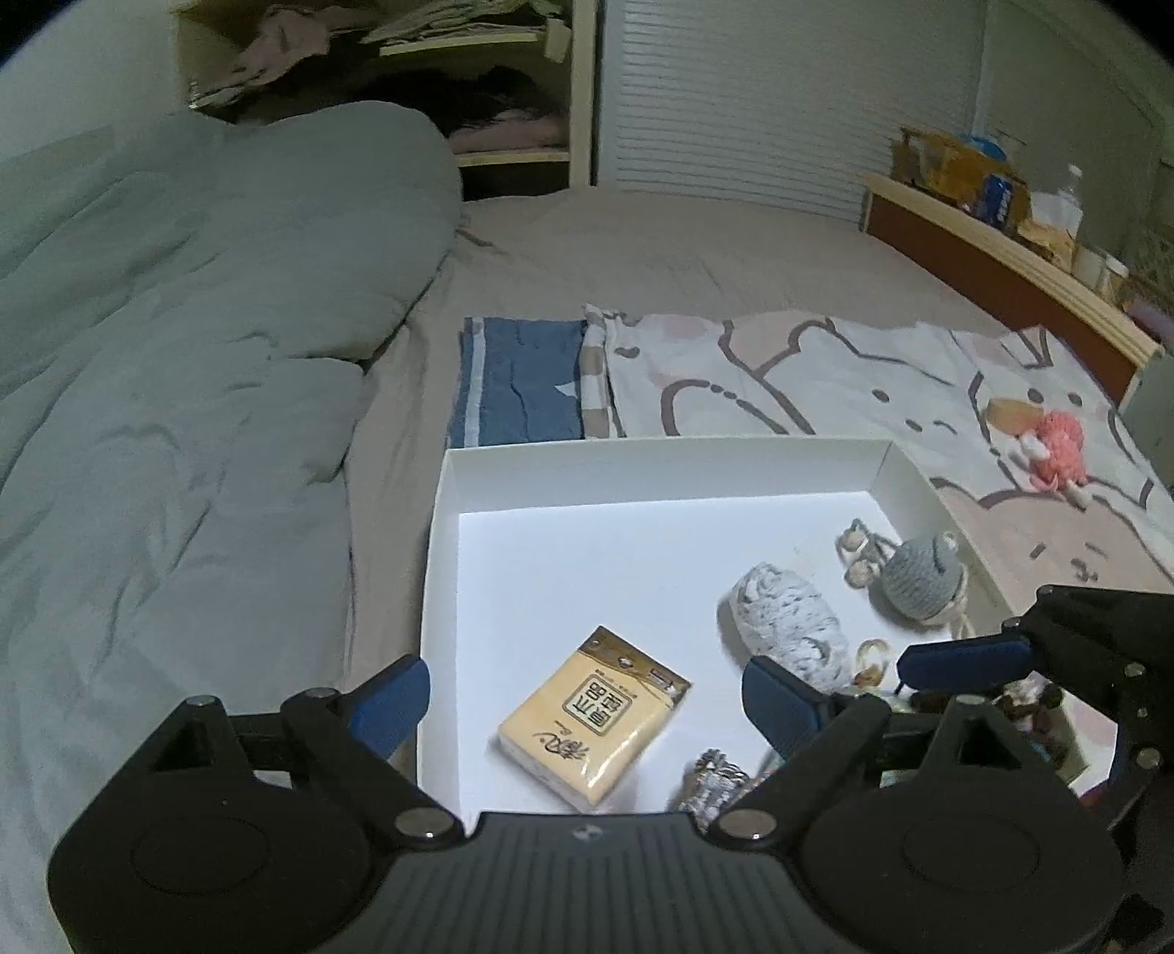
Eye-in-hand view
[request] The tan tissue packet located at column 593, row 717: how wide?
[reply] roughly 5.1 cm
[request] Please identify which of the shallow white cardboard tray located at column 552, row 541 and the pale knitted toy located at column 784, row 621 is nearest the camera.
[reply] The pale knitted toy is closer to the camera.
